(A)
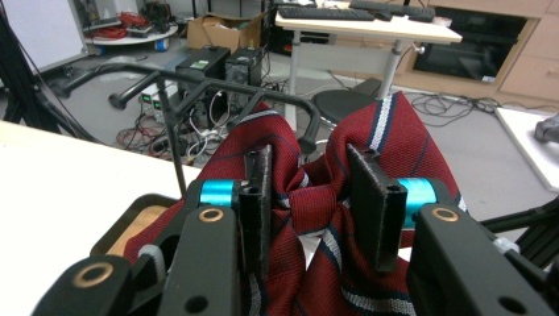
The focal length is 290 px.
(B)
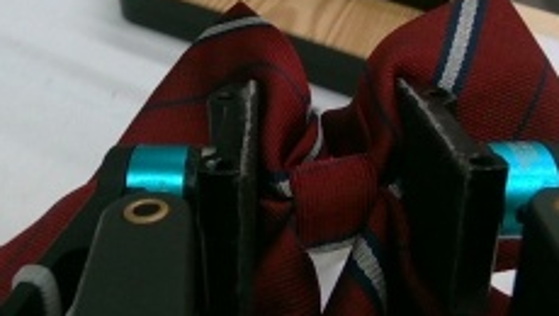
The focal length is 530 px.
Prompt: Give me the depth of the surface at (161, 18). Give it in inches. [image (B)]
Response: 12.2 in

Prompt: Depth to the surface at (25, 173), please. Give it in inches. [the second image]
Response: 9.7 in

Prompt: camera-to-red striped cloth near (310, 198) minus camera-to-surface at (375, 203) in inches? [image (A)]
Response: 0.8 in

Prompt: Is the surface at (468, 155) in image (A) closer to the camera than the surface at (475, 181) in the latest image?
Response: nope

